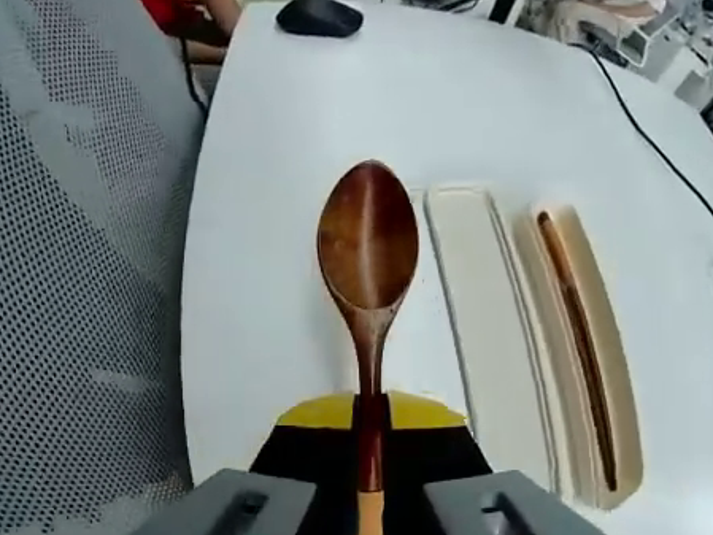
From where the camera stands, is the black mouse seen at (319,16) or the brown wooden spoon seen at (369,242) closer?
The closer one is the brown wooden spoon.

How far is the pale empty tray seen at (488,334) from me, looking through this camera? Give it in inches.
Roughly 7.9 in.

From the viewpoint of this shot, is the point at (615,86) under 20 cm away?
No

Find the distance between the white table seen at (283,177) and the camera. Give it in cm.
I'd estimate 22.9 cm.

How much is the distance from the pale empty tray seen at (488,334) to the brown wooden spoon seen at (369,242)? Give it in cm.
About 11.7 cm.

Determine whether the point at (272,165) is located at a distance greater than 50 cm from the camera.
No

